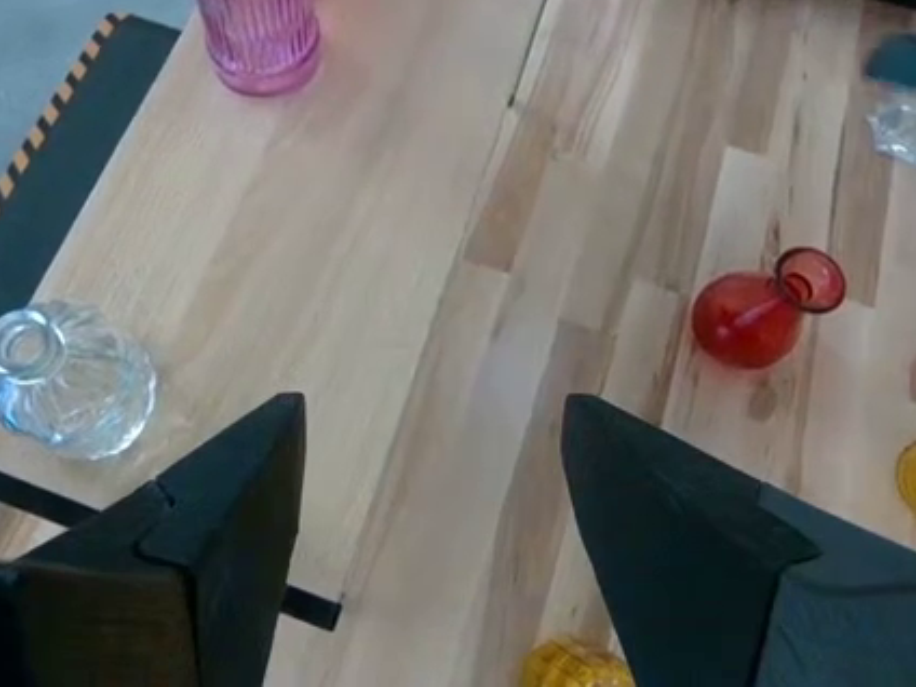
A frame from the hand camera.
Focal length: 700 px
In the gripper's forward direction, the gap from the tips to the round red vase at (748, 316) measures 33 cm.
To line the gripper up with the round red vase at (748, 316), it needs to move 23 cm right.
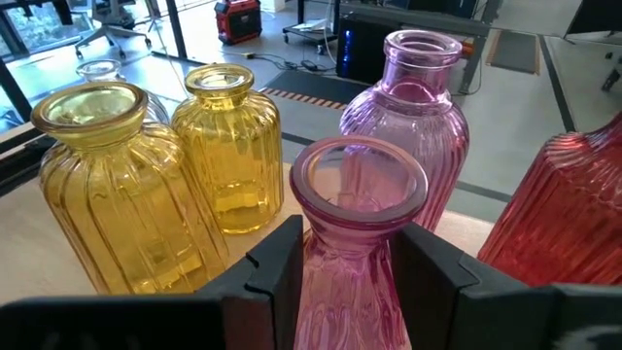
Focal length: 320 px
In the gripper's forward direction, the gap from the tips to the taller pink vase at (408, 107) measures 3 cm.
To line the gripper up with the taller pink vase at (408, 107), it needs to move 3 cm right.
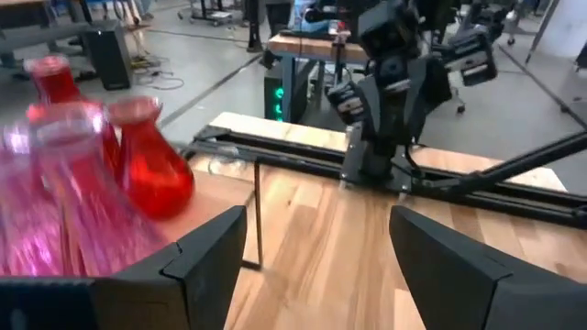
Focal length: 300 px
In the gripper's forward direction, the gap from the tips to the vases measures 14 cm.
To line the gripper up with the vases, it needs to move 13 cm left.
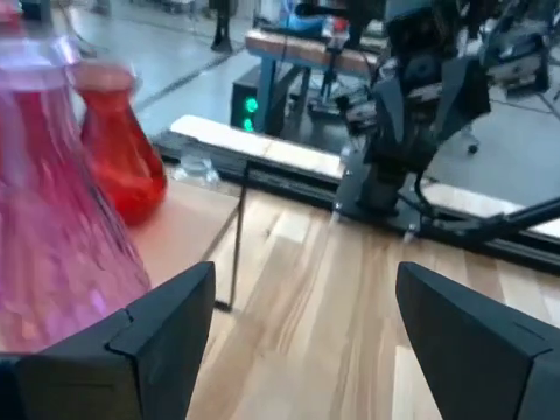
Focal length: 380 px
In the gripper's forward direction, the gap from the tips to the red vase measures 15 cm.
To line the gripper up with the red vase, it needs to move 11 cm left.
